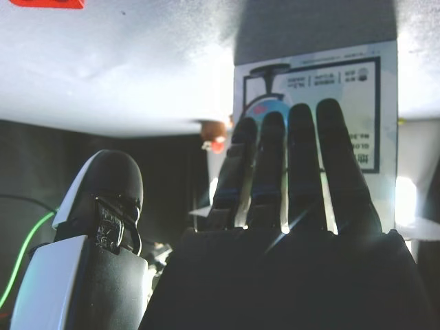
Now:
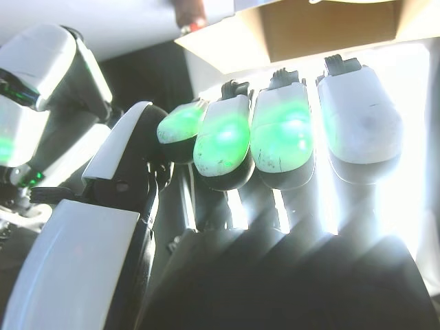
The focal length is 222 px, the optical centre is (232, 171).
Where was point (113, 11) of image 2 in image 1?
[193, 112]
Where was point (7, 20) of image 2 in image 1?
[107, 108]
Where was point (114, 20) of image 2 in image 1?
[191, 115]
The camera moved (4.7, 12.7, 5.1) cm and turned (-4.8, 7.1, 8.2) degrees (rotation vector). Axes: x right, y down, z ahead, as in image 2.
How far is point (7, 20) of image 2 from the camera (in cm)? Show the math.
In image 1: (107, 108)
Lens distortion: too large to triangulate
Depth by eye ≈ 34.5 cm
